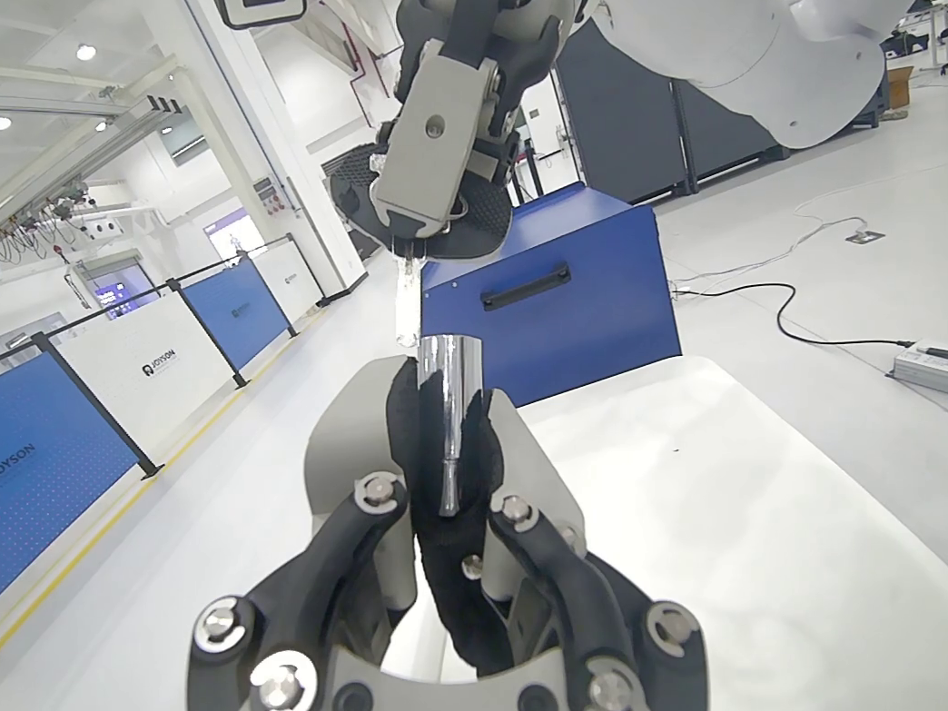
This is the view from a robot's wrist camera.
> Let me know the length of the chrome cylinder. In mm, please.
51
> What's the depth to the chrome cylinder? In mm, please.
125
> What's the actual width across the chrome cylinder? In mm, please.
15
